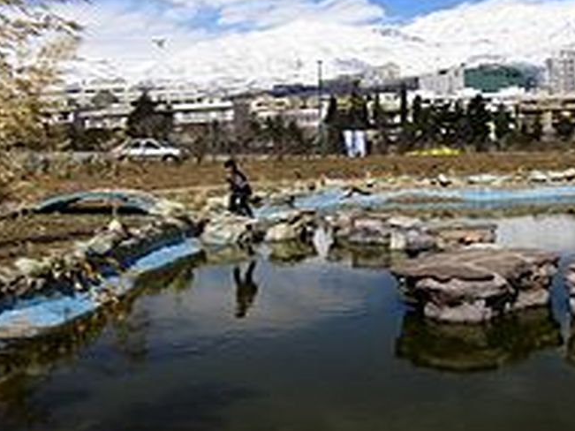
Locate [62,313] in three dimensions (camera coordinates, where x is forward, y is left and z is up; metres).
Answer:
(10.24, 2.64, -1.15)

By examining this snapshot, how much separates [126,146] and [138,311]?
2347 centimetres

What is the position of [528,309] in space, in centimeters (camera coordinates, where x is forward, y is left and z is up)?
(947, -277, -108)

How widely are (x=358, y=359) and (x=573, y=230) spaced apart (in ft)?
29.7

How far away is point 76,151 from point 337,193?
15.8 m

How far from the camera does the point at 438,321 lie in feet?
29.8

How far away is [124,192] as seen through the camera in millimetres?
18889

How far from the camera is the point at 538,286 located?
376 inches

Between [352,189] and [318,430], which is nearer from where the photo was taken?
[318,430]

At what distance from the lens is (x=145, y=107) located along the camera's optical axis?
50096 millimetres

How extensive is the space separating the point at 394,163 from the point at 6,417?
2486cm

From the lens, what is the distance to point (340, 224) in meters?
16.2

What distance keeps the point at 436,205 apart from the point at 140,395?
13869 mm

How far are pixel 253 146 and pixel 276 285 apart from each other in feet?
101

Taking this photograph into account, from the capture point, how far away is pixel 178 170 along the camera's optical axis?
30264mm

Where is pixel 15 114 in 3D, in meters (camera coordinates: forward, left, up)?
(4.65, 1.46, 0.55)

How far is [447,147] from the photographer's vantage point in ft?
127

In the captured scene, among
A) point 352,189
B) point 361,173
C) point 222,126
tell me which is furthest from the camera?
point 222,126

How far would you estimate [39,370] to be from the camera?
8.44 meters

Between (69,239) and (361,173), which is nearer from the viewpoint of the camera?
(69,239)

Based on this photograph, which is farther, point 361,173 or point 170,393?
point 361,173

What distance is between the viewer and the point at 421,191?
75.9 feet

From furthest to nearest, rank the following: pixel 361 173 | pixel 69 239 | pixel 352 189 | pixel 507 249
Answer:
pixel 361 173 → pixel 352 189 → pixel 69 239 → pixel 507 249
